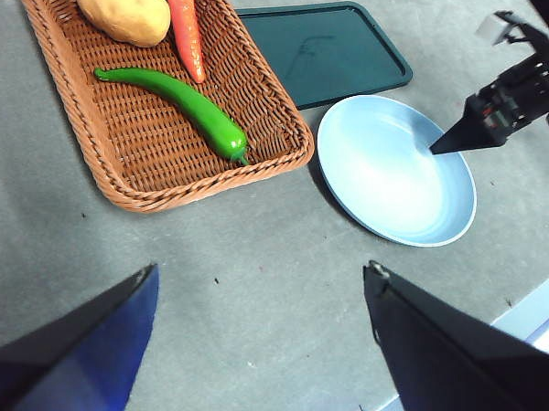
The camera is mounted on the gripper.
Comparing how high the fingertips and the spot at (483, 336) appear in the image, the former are higher.
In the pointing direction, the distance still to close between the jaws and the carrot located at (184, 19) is 353 mm.
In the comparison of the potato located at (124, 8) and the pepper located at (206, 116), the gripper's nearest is the pepper.
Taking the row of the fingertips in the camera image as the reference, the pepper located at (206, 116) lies above it.
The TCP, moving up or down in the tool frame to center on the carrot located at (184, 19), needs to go 88 mm up.
